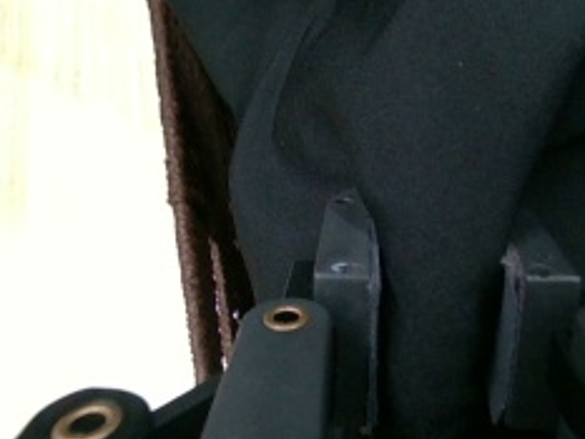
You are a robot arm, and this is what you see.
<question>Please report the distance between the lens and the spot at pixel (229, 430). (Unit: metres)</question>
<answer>Close to 0.054 metres.</answer>
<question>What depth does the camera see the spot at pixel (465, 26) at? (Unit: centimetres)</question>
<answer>I'd say 7.6 centimetres.</answer>
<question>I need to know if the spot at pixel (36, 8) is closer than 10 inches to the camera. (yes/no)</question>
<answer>no</answer>
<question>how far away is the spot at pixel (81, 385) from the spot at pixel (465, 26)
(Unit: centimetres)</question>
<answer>It comes to 33.2 centimetres.</answer>
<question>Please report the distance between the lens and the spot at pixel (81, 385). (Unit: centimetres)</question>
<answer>Roughly 34.5 centimetres from the viewpoint.</answer>
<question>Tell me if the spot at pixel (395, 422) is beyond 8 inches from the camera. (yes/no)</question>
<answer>no</answer>
